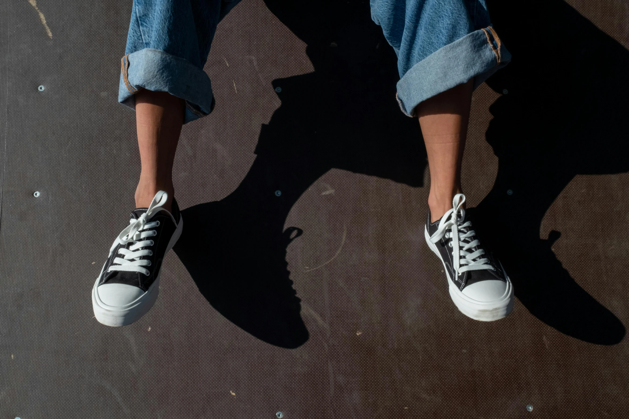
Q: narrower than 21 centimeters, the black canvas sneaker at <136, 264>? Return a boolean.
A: true
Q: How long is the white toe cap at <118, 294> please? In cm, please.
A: It comes to about 7.2 centimeters.
